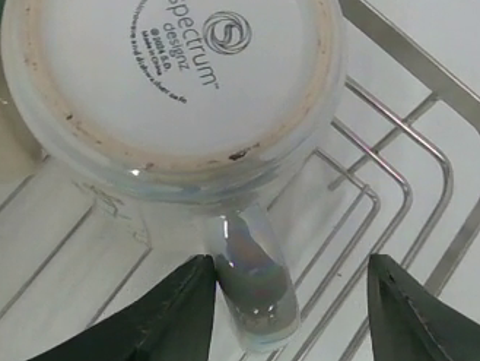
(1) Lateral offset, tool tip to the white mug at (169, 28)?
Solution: Maybe 1.1 in left.
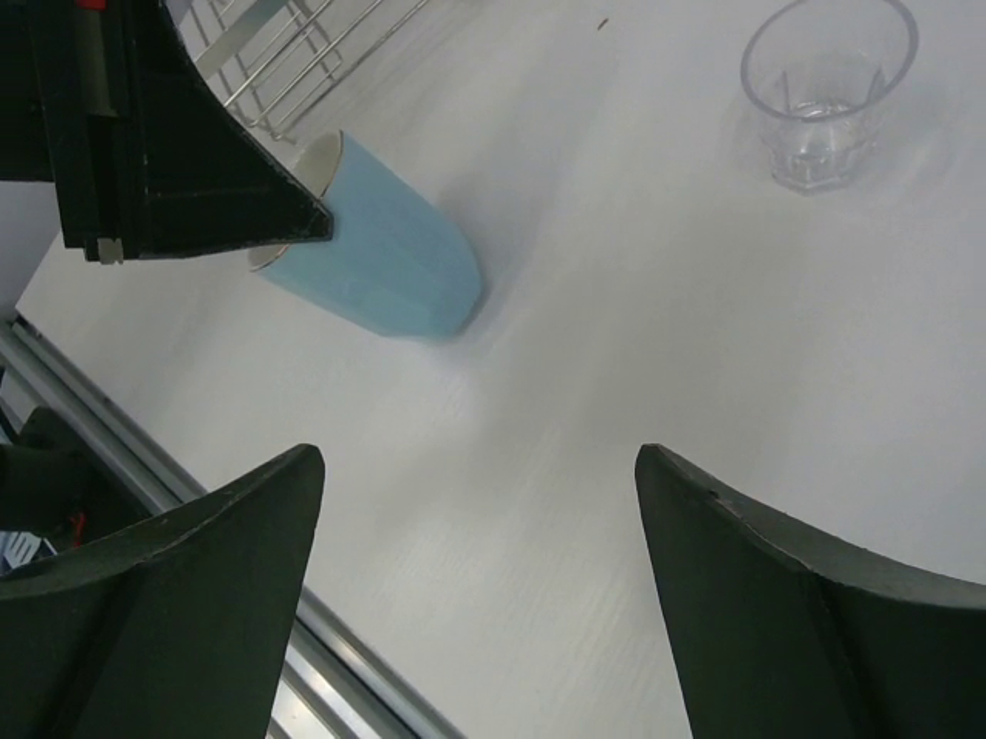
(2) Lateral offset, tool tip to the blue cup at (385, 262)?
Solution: Maybe 1.9 in left.
